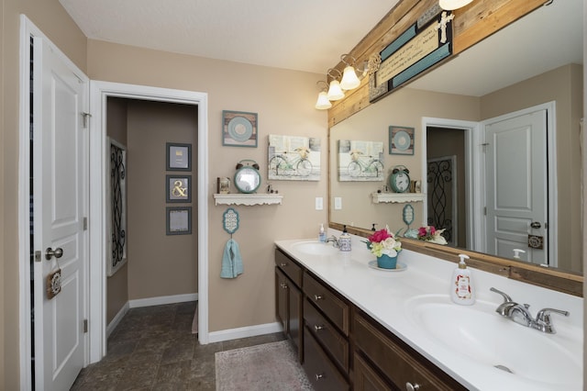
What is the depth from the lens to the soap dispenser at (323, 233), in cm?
239.6
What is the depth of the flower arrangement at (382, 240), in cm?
151.4
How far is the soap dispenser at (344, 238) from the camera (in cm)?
202.9
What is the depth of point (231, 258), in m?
2.279
